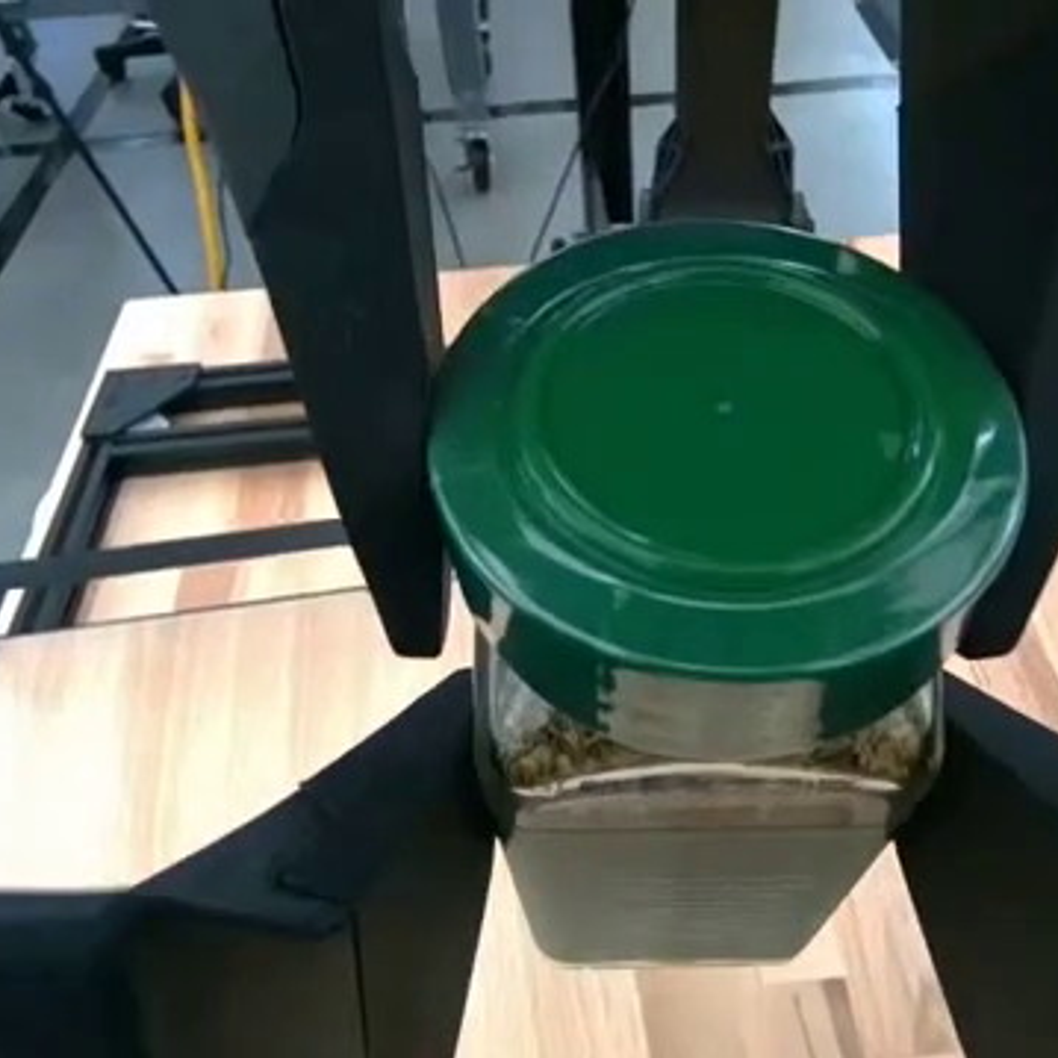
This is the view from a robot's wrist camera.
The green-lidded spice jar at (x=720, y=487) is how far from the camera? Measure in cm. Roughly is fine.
7 centimetres

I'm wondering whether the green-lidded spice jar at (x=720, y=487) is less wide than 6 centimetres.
yes

